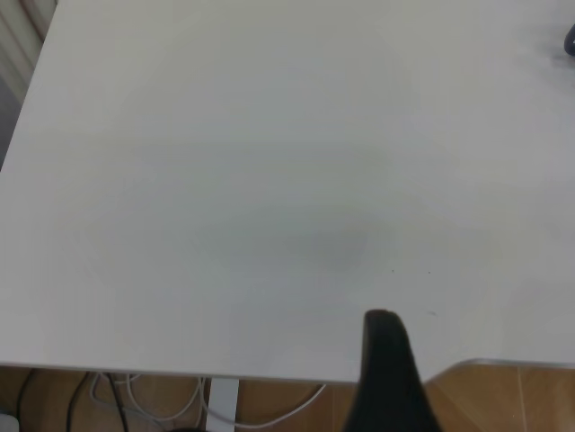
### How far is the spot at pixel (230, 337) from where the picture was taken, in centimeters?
Roughly 47.9 centimeters from the viewpoint.

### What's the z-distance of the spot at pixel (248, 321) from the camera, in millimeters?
Looks like 484 millimeters.

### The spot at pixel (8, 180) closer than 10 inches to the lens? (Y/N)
N

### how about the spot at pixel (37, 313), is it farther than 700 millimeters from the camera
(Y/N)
N

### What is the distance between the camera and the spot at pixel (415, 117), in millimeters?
I'd say 569 millimeters.

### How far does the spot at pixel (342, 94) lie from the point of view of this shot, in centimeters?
It's about 58.4 centimeters away.

